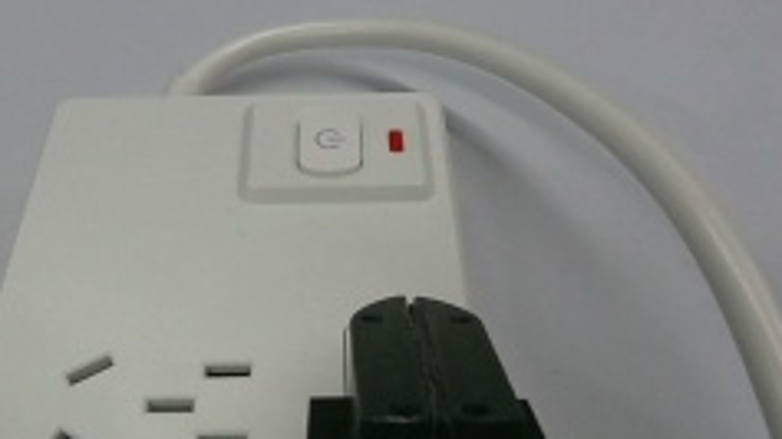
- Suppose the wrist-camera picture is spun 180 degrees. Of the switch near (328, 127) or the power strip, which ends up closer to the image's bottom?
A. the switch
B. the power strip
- A. the switch
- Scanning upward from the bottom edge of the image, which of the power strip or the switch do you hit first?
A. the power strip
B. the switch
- A. the power strip
